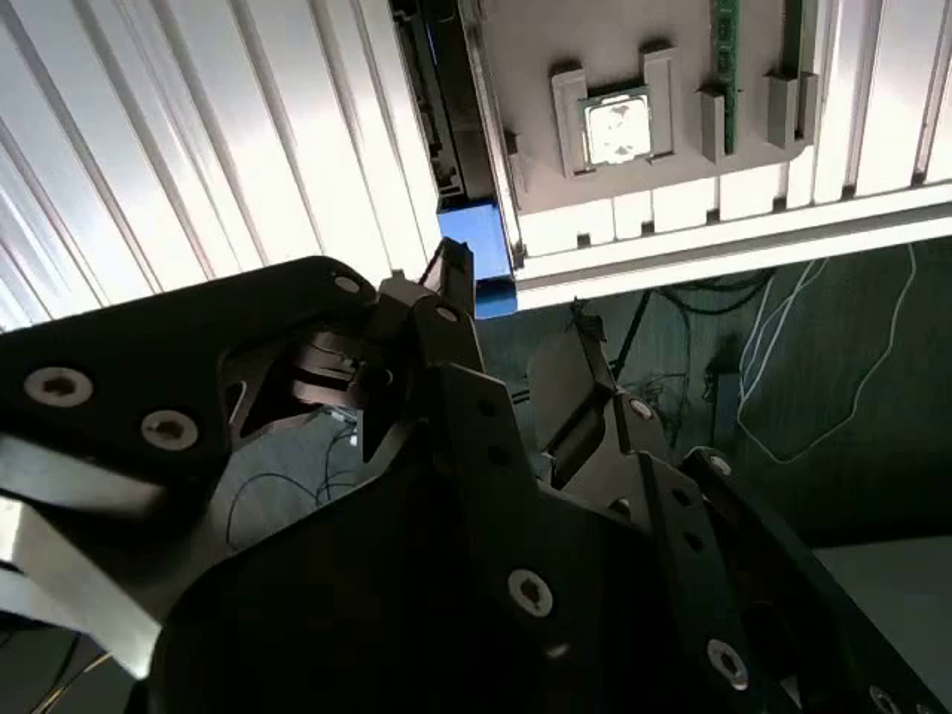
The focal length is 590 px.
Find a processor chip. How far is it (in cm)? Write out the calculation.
Position in the image: (619, 118)
Edges: (614, 94), (620, 163)
Apparent span = sqrt((620 - 614)^2 + (163 - 94)^2) = 69 px
Real span: about 3.5 cm
Depth = focal length * real span / apparent span = 590 * 3.5 / 69 = 29.9 cm
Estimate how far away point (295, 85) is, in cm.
31.9
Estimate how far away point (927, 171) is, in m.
0.341
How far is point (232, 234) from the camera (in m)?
0.364
